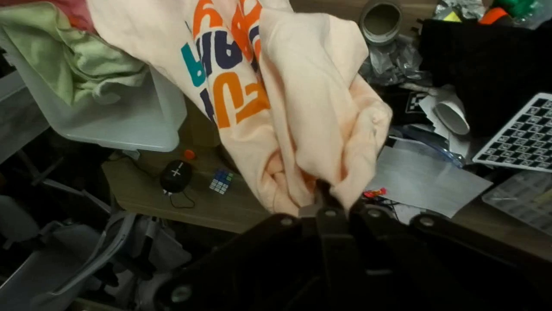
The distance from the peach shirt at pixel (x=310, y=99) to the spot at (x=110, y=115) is 61.0cm.
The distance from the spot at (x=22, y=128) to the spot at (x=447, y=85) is 242.0cm.
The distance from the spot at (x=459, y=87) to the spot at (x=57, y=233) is 258.0cm.
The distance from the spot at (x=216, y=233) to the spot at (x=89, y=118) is 177.0cm.
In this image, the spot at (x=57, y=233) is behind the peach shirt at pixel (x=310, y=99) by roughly 207.8cm.
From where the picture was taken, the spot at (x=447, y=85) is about 69.5cm away.
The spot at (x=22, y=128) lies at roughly 203.8cm from the camera.
